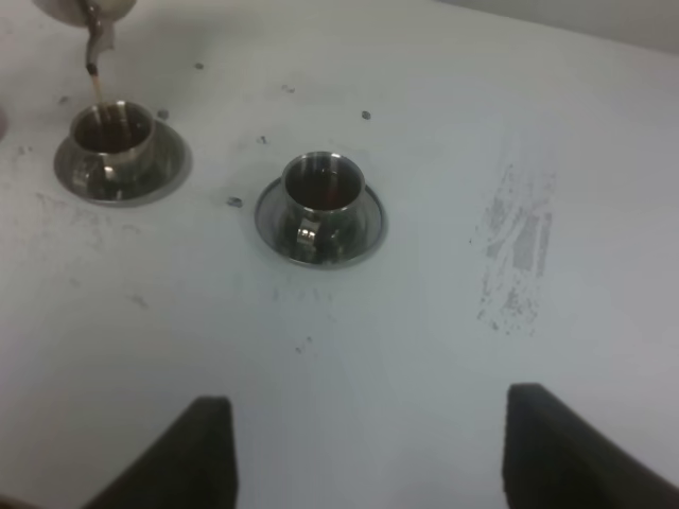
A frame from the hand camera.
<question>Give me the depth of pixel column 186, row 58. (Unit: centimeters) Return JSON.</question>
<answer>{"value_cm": 58.7}</answer>
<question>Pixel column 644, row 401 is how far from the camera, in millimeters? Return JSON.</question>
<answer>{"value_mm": 104}</answer>
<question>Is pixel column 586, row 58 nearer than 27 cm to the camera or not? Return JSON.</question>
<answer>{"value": false}</answer>
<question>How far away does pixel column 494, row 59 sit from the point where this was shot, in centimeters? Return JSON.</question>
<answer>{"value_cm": 62.4}</answer>
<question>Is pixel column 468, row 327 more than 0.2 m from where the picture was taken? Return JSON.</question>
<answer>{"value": true}</answer>
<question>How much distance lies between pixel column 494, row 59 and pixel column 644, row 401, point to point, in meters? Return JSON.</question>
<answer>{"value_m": 0.572}</answer>
